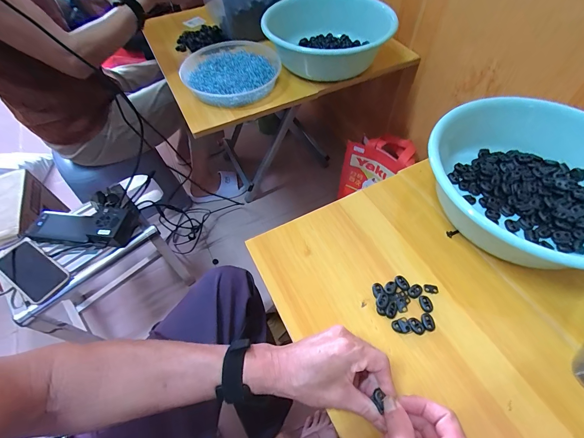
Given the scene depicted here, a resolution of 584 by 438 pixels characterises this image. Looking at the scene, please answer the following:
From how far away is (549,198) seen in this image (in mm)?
438

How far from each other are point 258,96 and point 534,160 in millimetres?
502

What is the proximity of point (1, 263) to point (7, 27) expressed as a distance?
406 millimetres

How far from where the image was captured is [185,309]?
578mm

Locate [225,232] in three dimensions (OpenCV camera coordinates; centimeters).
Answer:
(-22.3, 4.6, 98.9)

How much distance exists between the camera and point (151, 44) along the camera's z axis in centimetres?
64.9

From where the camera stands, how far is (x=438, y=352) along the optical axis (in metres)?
0.358

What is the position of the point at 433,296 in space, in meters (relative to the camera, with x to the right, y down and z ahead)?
(0.189, 0.103, 0.394)

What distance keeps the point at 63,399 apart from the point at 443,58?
839 mm

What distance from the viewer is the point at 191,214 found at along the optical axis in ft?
3.321

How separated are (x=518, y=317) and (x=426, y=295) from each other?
117mm

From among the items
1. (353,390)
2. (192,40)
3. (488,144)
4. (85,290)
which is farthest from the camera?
(85,290)

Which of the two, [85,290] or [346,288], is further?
[85,290]

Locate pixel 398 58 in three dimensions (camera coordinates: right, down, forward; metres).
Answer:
(0.238, -0.360, 0.660)

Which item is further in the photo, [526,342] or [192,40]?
[192,40]

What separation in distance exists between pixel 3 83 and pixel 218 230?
602mm

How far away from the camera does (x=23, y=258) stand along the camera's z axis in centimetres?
57.5

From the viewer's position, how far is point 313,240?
1.452ft

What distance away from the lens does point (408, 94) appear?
769mm

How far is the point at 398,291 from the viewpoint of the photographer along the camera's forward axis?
0.397 metres

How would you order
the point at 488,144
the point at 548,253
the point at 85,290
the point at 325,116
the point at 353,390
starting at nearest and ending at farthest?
the point at 353,390
the point at 548,253
the point at 488,144
the point at 85,290
the point at 325,116
